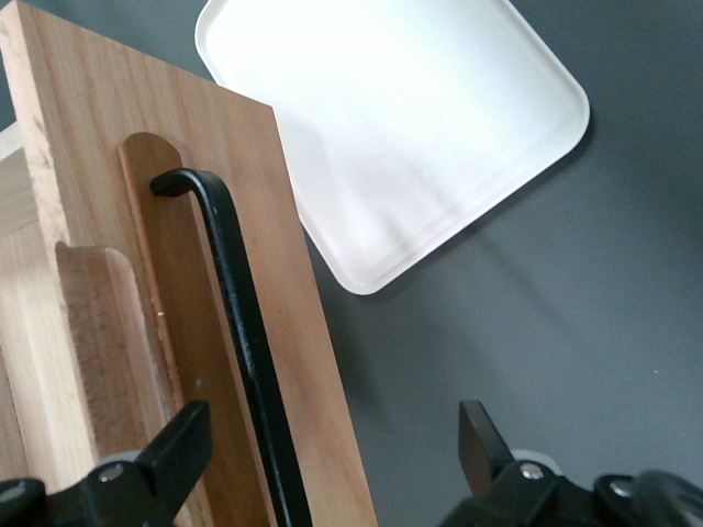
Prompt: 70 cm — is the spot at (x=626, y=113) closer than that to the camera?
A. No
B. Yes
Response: B. Yes

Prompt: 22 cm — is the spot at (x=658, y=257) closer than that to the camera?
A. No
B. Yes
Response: A. No

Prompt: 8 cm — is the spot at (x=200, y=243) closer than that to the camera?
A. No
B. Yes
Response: A. No

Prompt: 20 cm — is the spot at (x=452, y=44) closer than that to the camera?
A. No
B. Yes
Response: A. No

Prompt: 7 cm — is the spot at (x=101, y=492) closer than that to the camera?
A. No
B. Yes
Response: A. No

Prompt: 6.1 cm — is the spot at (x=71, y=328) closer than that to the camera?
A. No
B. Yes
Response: A. No

